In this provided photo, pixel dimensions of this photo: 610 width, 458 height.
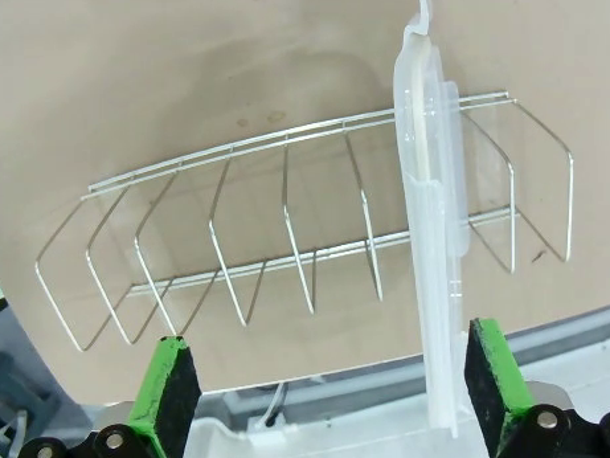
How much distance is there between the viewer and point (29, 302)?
1.272 ft

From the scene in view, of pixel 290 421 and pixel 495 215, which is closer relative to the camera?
pixel 495 215

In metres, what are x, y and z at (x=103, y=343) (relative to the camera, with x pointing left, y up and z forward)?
(0.184, -0.102, 0.402)

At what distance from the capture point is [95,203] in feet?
1.12

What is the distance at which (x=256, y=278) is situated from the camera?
1.195 ft

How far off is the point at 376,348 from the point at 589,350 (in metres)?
1.48

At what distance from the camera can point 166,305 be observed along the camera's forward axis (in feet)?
1.24

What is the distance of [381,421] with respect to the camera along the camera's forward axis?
1592 mm

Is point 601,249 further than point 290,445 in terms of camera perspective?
No

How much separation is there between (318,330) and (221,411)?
5.018 ft

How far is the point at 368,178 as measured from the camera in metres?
0.33

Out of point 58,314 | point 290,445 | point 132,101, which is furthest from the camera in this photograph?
point 290,445

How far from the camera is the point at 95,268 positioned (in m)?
0.37

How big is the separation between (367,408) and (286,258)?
1.46 metres

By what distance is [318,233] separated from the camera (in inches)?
13.57

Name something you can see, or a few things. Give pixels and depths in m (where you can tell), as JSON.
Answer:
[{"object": "brown counter", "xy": [249, 13], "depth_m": 0.281}, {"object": "clear lid", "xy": [430, 211]}, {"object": "wire rack", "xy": [302, 238]}]

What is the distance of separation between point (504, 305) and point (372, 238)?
0.13m

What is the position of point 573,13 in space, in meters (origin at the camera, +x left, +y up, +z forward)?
(-0.176, 0.146, 0.263)
